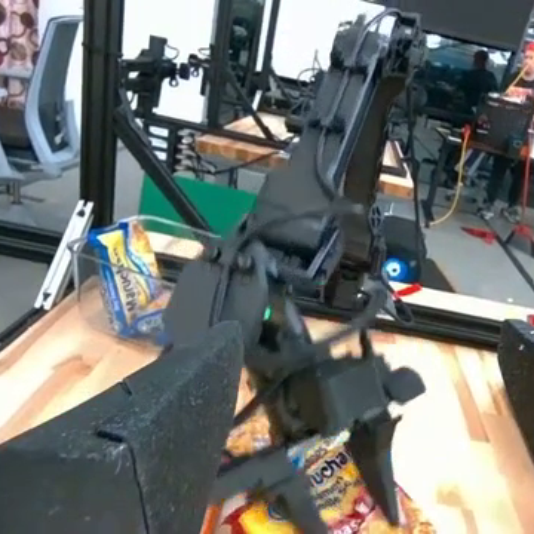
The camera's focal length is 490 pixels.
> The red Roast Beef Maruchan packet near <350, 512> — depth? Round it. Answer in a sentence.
The red Roast Beef Maruchan packet near <350, 512> is at a depth of 38cm.
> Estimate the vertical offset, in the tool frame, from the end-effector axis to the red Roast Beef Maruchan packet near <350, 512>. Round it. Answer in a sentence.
To bring the jaws onto the red Roast Beef Maruchan packet near <350, 512> vertically in the wrist view, the gripper should travel 26cm down.
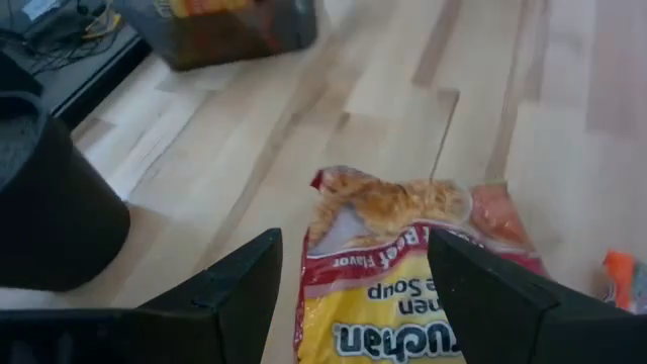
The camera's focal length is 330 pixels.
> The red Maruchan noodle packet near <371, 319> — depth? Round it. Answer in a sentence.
The red Maruchan noodle packet near <371, 319> is at a depth of 14cm.
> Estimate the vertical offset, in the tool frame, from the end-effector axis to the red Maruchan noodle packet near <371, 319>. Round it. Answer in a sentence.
To bring the jaws onto the red Maruchan noodle packet near <371, 319> vertically in the wrist view, the gripper should travel 5cm down.
